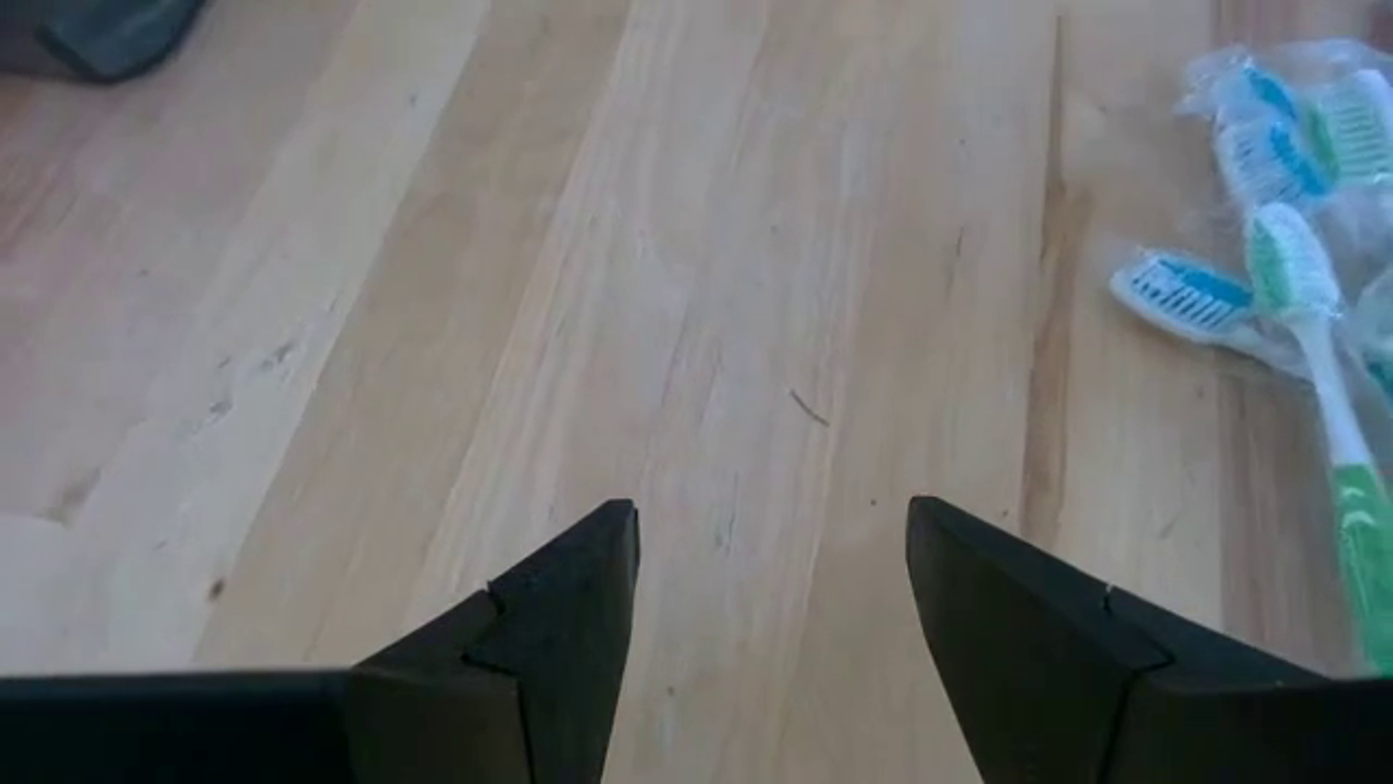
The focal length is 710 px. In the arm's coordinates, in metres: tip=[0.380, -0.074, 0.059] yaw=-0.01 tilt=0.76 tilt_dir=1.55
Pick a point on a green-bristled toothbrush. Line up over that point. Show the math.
Green-bristled toothbrush: pixel (1289, 260)
Where the gripper would land: (743, 587)
Gap right in the image ≈ 0.127 m
Gap up in the image ≈ 0.068 m
Image right, in the arm's axes = (cos(yaw), sin(yaw)) = (cos(-0.01), sin(-0.01)) = (1.000, -0.010)
Image up, in the arm's axes = (-sin(yaw), cos(yaw)) = (0.010, 1.000)
Move = gap right · image right + gap up · image up = 0.127 · (1.000, -0.010) + 0.068 · (0.010, 1.000) = (0.128, 0.067) m
Target = tip + move = (0.380, -0.074) + (0.128, 0.067) = (0.508, -0.007) m
Distance to move = √(0.128² + 0.067²) = 0.144 m
Lined up before the move (within 0.02 m)? 0.144 ≥ 0.02, so no
